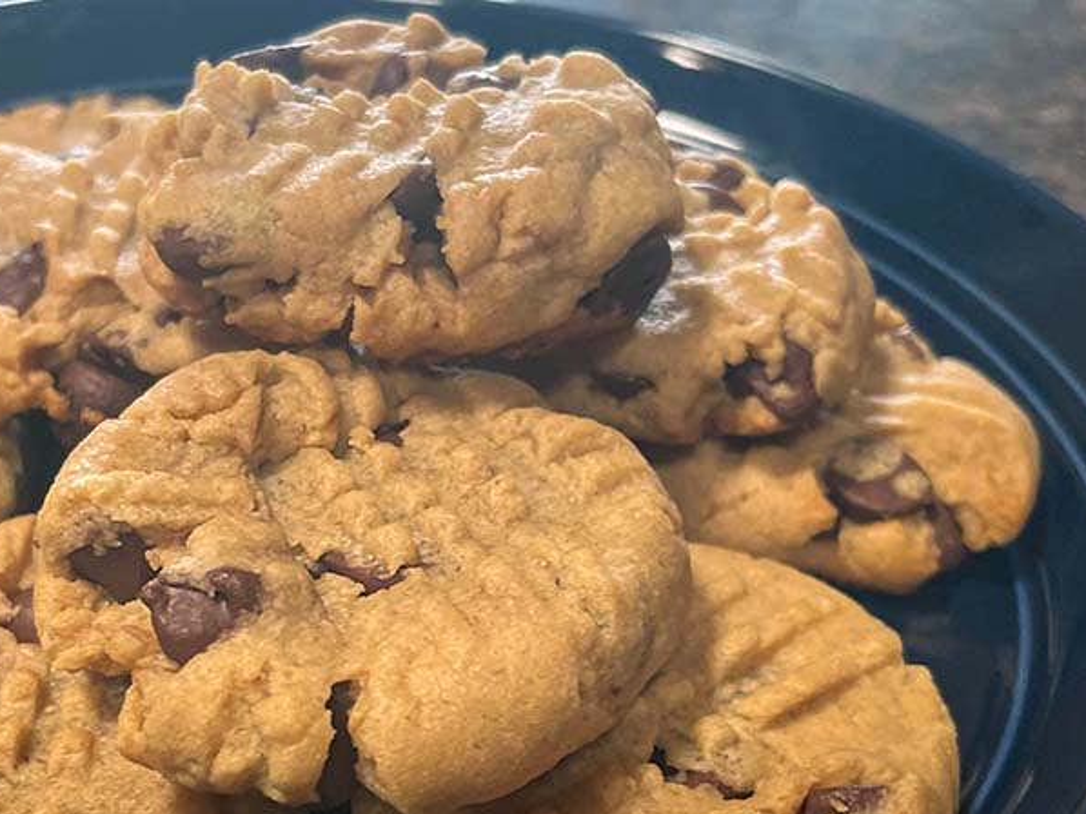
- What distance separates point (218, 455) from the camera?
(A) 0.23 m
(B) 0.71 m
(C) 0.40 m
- A
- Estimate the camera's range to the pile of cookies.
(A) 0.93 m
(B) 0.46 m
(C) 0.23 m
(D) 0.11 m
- C
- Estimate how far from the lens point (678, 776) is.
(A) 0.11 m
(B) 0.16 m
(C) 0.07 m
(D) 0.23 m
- D
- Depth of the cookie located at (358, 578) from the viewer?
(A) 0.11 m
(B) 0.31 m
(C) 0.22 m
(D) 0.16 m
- C
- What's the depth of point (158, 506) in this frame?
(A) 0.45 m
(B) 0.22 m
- B
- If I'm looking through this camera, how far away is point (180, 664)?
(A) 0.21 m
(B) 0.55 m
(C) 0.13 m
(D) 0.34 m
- A
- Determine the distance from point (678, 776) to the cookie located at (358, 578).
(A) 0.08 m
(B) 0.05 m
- B
